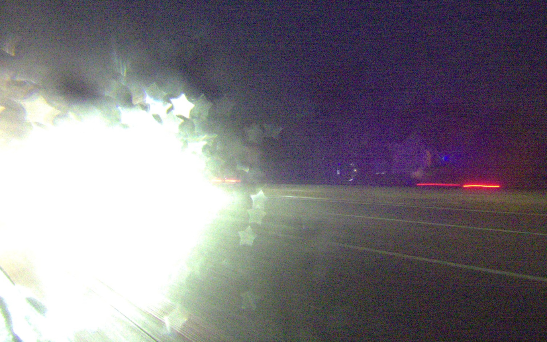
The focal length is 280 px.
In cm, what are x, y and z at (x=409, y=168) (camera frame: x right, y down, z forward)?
(1922, -18, 3892)

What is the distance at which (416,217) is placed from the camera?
882 cm

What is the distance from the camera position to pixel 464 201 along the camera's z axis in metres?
11.4

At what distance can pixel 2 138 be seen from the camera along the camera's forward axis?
3.20m

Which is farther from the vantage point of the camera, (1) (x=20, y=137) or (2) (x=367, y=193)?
(2) (x=367, y=193)

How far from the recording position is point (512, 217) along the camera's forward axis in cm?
891

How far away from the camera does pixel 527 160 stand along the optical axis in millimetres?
42768

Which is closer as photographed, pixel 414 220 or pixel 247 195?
pixel 414 220

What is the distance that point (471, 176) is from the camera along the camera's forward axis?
19.2 m

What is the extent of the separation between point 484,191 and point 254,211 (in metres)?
9.08

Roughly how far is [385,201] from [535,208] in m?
5.16

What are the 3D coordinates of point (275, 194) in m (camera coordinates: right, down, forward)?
(0.38, 1.52, 18.00)

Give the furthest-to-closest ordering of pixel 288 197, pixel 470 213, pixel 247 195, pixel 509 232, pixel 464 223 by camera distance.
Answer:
pixel 247 195 > pixel 288 197 > pixel 470 213 > pixel 464 223 > pixel 509 232

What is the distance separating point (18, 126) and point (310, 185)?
14330mm

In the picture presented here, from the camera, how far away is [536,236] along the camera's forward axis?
20.7ft

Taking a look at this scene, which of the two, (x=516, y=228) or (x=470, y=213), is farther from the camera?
(x=470, y=213)

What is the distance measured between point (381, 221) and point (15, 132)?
861cm

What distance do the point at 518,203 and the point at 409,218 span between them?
5169mm

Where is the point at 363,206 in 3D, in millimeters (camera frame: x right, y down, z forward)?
(3999, 1509, 12069)

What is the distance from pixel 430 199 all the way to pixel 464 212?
198cm

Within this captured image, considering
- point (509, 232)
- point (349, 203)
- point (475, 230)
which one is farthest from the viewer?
point (349, 203)

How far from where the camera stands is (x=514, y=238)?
6.10 metres

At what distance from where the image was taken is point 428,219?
27.9 ft
